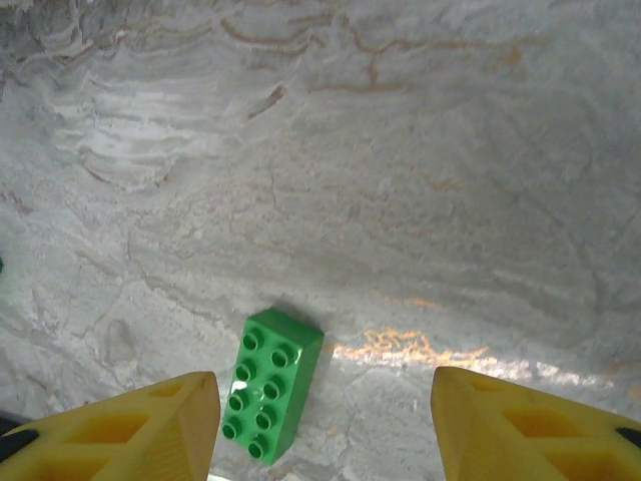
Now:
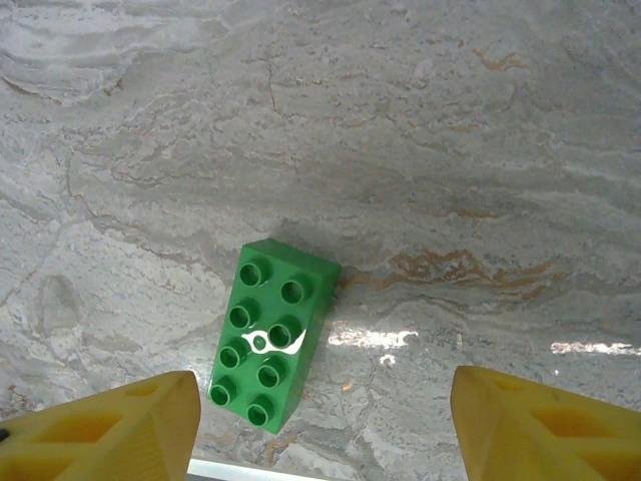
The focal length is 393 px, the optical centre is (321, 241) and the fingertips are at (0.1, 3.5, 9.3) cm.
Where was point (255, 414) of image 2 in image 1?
[255, 449]
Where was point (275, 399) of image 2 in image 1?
[269, 439]
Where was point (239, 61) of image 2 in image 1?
[250, 169]
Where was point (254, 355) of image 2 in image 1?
[254, 402]
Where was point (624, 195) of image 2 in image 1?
[541, 299]
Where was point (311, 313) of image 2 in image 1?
[295, 375]
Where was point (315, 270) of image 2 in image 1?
[298, 341]
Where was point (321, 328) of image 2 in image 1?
[310, 382]
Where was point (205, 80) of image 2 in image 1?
[226, 181]
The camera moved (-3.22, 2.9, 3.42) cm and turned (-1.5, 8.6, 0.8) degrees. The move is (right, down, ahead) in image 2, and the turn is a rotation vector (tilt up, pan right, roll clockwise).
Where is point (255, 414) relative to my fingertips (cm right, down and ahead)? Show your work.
Match in image 1: (255, 449)
Lens distortion: small
Without the rotation = (255, 449) rotated by (1.5, -8.6, -0.8) degrees = (197, 445)
Parallax in x = 197 - 255 = -58 px
Pixels from centre = 197 - 321 = -124 px
Depth = (focal length * move right - pixels from centre * move ahead) / parallax = (393 * (-3.22) - (-124) * 3.42) / (-58) = (-1265.46 - (-424.08)) / (-58) = -841.38 / (-58) = 14.5 cm
Right of the camera = (x - centre x) * depth / focal length = (255 - 321) * 14.5 / 393 = -2.4 cm
Down from the camera = (y - centre y) * depth / focal length = (414 - 241) * 14.5 / 393 = 6.4 cm
From the fingertips = (right, down, depth) - fingertips = (-2.4, 6.4, 14.5) - (0.1, 3.5, 9.3) = (-2.5, 2.9, 5.2) cm
Would closing now pinch that exact spot? no
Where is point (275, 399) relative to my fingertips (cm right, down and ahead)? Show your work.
Match in image 1: (269, 439)
Lens distortion: small
Without the rotation = (269, 439) rotated by (1.5, -8.6, -0.8) degrees = (211, 433)
Parallax in x = 211 - 275 = -64 px
Pixels from centre = 211 - 321 = -110 px
Depth = (focal length * move right - pixels from centre * move ahead) / parallax = (393 * (-3.22) - (-110) * 3.42) / (-64) = (-1265.46 - (-376.2)) / (-64) = -889.26 / (-64) = 13.9 cm
Right of the camera = (x - centre x) * depth / focal length = (275 - 321) * 13.9 / 393 = -1.6 cm
Down from the camera = (y - centre y) * depth / focal length = (399 - 241) * 13.9 / 393 = 5.6 cm
From the fingertips = (right, down, depth) - fingertips = (-1.6, 5.6, 13.9) - (0.1, 3.5, 9.3) = (-1.7, 2.1, 4.6) cm
Would closing now pinch that exact spot? no
